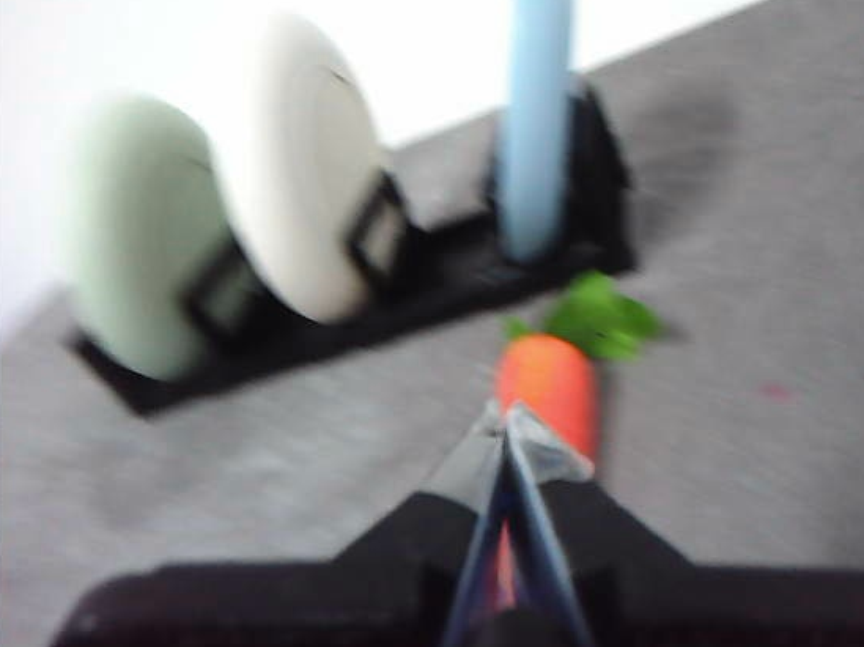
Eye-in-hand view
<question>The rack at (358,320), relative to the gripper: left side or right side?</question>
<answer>Hmm, left.</answer>
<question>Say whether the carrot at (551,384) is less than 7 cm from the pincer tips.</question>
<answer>no</answer>
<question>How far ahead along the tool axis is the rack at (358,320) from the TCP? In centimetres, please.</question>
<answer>31.1 cm or so.</answer>
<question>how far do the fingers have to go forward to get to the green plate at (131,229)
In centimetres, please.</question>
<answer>About 30.6 cm along the axis.</answer>
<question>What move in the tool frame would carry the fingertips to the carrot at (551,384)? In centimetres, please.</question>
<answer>The fingertips will meet the carrot at (551,384) after a gripper-frame move of 2.0 cm to the right, 8.2 cm down and 16.3 cm forward.</answer>
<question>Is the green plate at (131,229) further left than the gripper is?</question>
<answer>yes</answer>
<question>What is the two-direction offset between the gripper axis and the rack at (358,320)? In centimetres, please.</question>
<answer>To line the gripper up with the rack at (358,320) in its own frame, it should move 9.7 cm to the left and 11.5 cm down.</answer>
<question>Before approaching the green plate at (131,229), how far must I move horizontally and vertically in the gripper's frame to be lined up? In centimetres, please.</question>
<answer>Move the gripper 22.9 cm to the left and 5.2 cm down.</answer>
